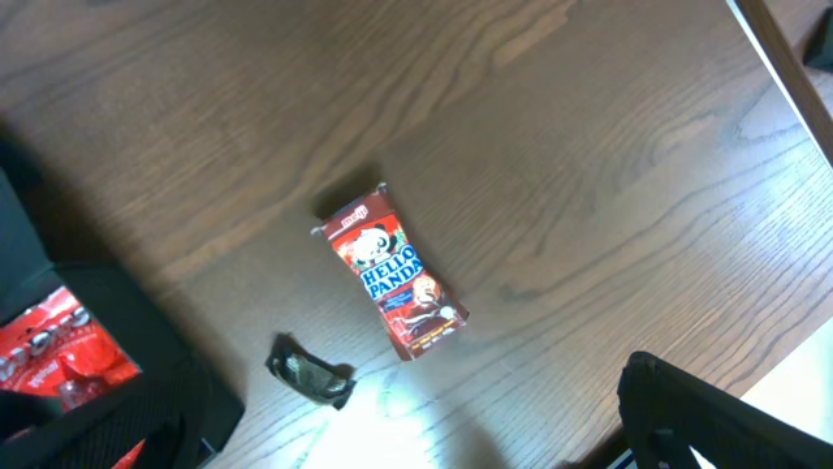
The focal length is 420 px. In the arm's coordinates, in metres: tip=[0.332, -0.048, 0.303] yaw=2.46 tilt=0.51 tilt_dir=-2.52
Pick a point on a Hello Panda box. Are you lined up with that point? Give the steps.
Hello Panda box: at (423, 314)
Going straight down, the gripper lands at: (369, 291)
Offset right in the image ≈ 0.047 m
Offset up in the image ≈ -0.020 m
Image right, in the arm's axes = (cos(yaw), sin(yaw)) = (cos(2.46), sin(2.46)) = (-0.777, 0.630)
Image up, in the arm's axes = (-sin(yaw), cos(yaw)) = (-0.630, -0.777)
Move = offset right · image right + offset up · image up = 0.047 · (-0.777, 0.630) + (-0.020) · (-0.630, -0.777) = (-0.024, 0.045) m
New position = tip + move = (0.332, -0.048) + (-0.024, 0.045) = (0.308, -0.003) m
Length of the move = √((-0.024)² + 0.045²) = 0.051 m
Lined up (within 0.02 m)? 0.051 ≥ 0.02, so no
